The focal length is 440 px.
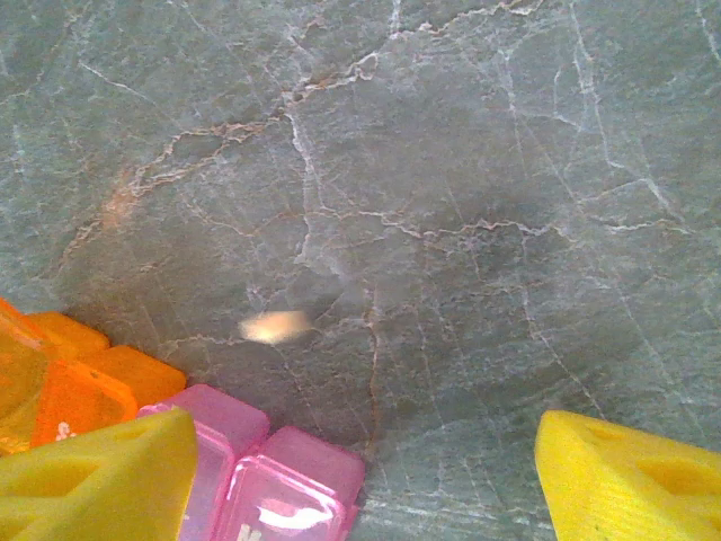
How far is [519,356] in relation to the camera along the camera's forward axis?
0.345 ft

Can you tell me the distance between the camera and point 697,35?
0.301ft

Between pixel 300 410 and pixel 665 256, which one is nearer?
pixel 665 256

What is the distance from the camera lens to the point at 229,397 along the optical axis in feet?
0.405

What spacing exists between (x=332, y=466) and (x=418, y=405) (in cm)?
2.6

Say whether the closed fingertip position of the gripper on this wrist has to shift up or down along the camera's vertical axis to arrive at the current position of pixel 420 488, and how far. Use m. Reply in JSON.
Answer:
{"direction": "down", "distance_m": 0.022}

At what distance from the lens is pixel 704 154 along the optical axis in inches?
3.64

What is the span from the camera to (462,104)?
0.105 m

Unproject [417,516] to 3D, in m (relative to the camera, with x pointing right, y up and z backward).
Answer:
(0.014, -0.065, -0.114)

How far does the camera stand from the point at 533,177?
102 mm

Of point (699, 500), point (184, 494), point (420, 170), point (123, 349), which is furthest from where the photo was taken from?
point (123, 349)

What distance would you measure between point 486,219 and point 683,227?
0.041 m

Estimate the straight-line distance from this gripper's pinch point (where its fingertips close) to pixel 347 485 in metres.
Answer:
0.021

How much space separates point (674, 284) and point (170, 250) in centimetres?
13.0

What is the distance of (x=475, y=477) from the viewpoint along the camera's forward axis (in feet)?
0.360

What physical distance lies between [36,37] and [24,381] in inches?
4.18

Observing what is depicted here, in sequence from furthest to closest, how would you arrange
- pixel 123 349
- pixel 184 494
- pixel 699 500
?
pixel 123 349, pixel 184 494, pixel 699 500

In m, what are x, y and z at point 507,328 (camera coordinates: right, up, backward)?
(0.034, -0.015, -0.106)

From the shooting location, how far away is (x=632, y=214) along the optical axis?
0.318 ft

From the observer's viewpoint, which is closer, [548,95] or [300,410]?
[548,95]

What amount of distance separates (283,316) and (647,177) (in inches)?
3.70

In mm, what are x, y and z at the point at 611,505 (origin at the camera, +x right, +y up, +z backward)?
(38, -37, -67)

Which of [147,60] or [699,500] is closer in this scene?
[699,500]

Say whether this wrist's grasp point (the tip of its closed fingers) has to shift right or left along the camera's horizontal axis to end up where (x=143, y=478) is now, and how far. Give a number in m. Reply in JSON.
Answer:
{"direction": "left", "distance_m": 0.037}

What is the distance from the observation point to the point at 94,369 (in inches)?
4.49

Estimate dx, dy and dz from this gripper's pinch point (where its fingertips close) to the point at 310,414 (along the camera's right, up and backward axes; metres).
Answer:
(-0.015, -0.005, -0.027)

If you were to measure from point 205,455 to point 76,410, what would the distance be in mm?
40
